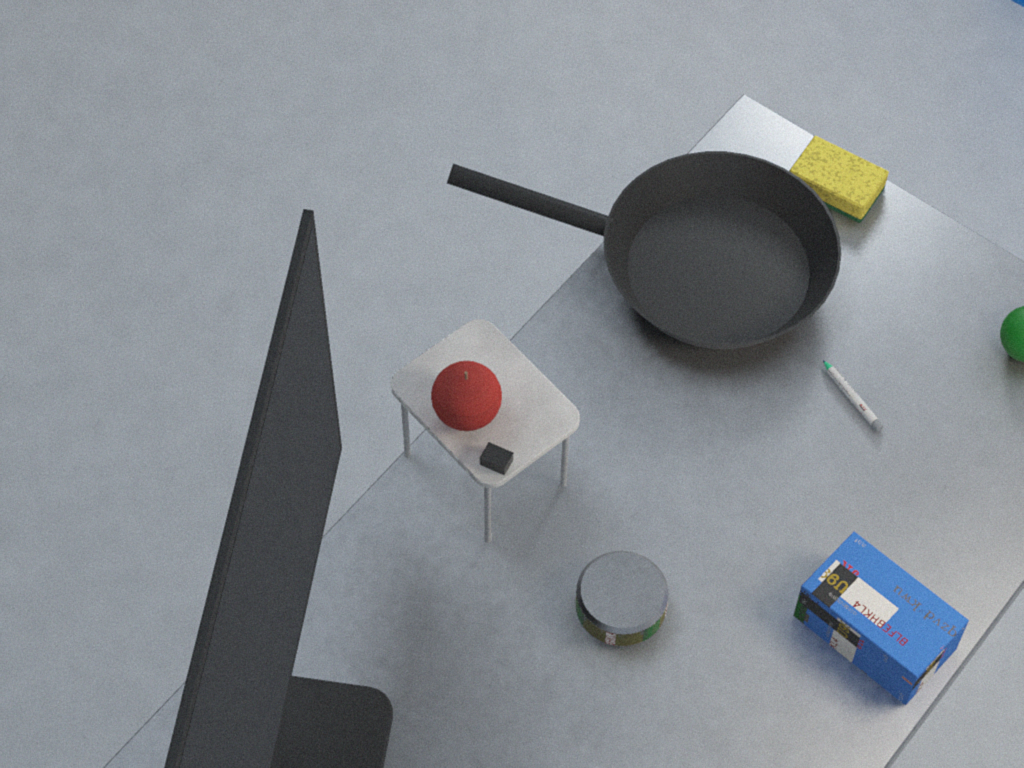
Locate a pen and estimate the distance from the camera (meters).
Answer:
(853,397), 2.112 meters

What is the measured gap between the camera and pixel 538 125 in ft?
10.44

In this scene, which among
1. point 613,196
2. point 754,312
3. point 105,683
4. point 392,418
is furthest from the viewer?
point 613,196

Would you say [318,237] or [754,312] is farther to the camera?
[318,237]

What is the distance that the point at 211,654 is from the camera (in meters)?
1.48

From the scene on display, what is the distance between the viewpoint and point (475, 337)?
2002mm

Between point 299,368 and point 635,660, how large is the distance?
48.4 cm

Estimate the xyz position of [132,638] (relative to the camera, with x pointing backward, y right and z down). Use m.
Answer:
(-2.739, -0.484, 0.325)

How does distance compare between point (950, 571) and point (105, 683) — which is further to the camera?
point (105, 683)

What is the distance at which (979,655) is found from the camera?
8.971 feet

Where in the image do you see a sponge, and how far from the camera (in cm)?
[840, 178], 223.0 cm

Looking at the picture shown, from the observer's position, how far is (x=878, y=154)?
315.7cm

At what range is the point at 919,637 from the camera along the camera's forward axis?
1.92 metres

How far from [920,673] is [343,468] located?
3.759ft

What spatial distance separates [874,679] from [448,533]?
419 mm

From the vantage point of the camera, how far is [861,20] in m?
3.29

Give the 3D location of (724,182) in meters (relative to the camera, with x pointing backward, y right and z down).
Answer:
(-2.240, 0.222, -0.210)

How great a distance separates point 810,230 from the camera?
7.234ft

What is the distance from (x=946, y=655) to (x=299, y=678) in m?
0.59
